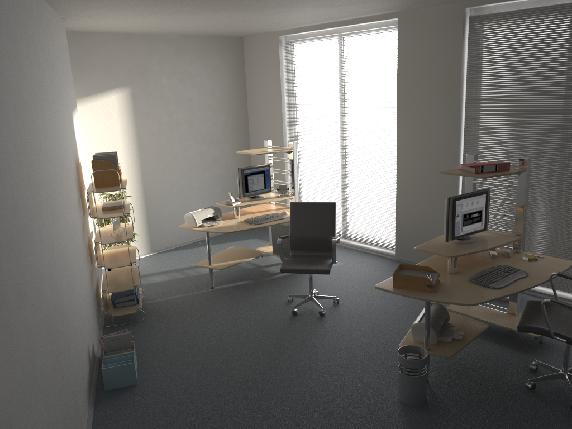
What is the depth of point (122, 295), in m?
5.15
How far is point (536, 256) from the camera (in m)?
4.23
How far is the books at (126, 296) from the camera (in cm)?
521.8
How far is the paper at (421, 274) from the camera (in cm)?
375.9
